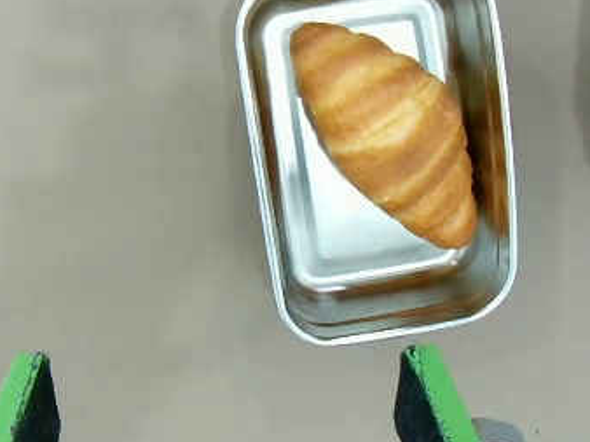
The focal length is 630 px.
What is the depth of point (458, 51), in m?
0.319
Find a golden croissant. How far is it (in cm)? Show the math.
Position in the image: (390, 130)
Endpoints: (347, 180), (431, 73)
Size in pixels = sqrt((431 - 347)^2 + (180 - 73)^2) = 136 px
Real size ≈ 6.9 cm
Depth = focal length * real size / size in pixels = 630 * 6.9 / 136 = 32.0 cm
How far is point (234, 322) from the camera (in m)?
0.373
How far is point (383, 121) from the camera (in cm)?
29.3
